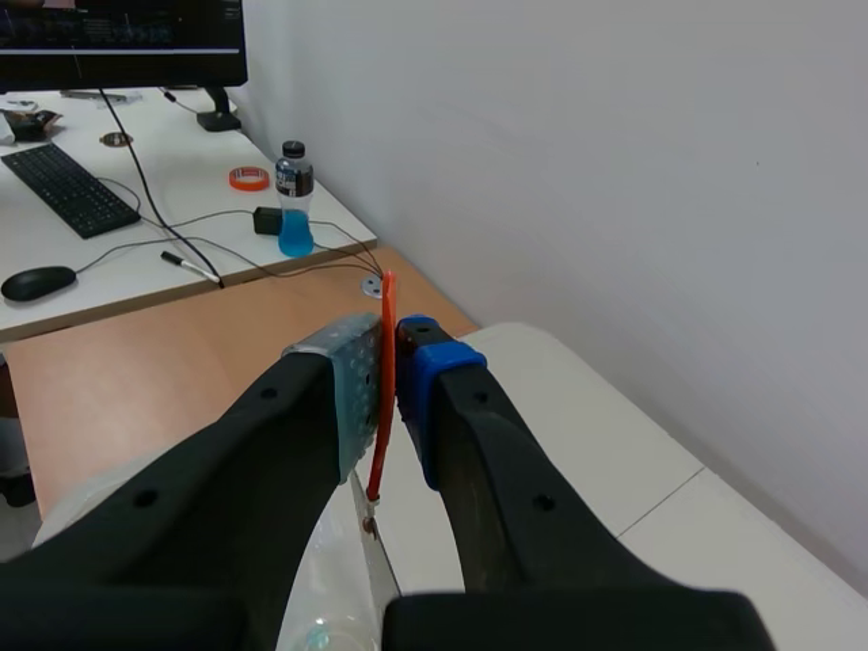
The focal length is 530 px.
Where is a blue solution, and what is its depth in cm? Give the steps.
Pixel: (293, 240)
Endpoints: (296, 210), (296, 257)
Apparent span = 257 - 210 = 47 px
Real span ≈ 9.1 cm
Distance = focal length × real span / apparent span = 530 × 9.1 / 47 = 102.6 cm
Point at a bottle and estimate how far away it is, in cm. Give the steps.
Pixel: (293, 172)
Endpoints: (294, 141), (294, 257)
Apparent span = 257 - 141 = 116 px
Real span ≈ 22.5 cm
Distance = focal length × real span / apparent span = 530 × 22.5 / 116 = 102.8 cm
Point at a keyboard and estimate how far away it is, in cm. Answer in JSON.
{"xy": [86, 204], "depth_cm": 104.0}
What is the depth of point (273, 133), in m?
1.427
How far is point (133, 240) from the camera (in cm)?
99.9
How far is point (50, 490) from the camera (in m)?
0.629
